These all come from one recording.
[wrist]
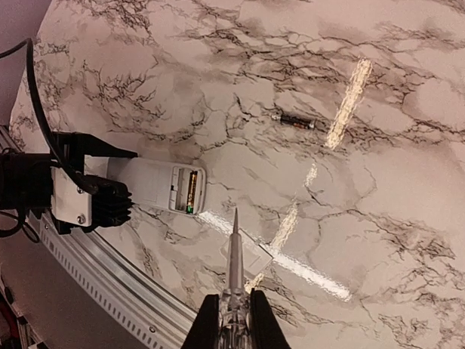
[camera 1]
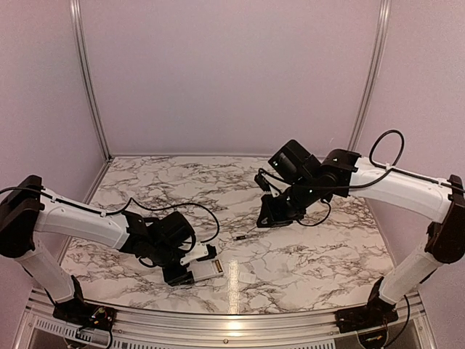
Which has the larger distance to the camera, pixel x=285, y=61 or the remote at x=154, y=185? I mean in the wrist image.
The more distant is the remote at x=154, y=185.
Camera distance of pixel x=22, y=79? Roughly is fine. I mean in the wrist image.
43 cm or so.
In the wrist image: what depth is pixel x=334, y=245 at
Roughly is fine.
The depth is 24 cm.
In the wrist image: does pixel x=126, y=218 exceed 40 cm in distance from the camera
No
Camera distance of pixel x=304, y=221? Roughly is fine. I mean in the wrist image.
The camera is 25 cm from pixel x=304, y=221.
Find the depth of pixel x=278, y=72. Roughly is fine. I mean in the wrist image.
24 cm from the camera.
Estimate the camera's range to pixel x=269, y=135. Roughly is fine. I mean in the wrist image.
Looks like 25 cm.
